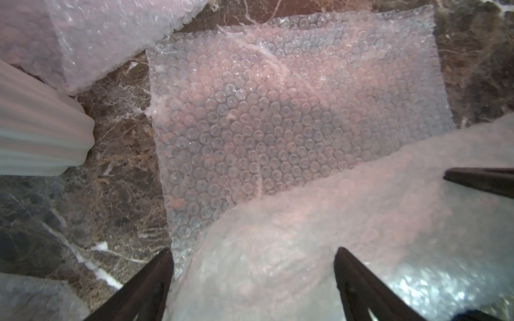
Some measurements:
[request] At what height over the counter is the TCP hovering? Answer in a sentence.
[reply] I'd estimate 62mm.
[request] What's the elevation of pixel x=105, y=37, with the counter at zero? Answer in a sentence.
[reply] Its height is 27mm.
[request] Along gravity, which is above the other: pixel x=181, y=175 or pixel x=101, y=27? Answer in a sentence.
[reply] Pixel x=101, y=27 is higher.
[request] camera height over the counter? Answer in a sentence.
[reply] The camera is at 162mm.
